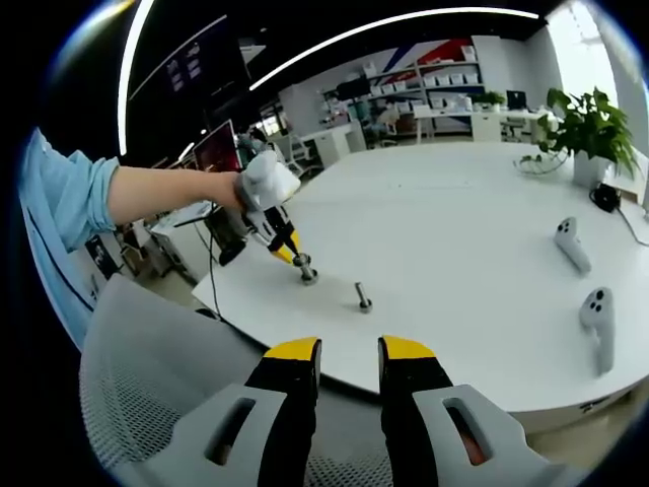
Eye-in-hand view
foreground pick, the upright threaded stud seen at (304, 268) vs the spot at pixel (163, 282) ... upright threaded stud seen at (304, 268)
distance camera to the spot at pixel (427, 261) (meters) ... 0.37
farther-by the spot at pixel (263, 125) vs the spot at pixel (426, 133) (meters) ... 0.72
the spot at pixel (451, 329) camera distance (meters) ... 0.25
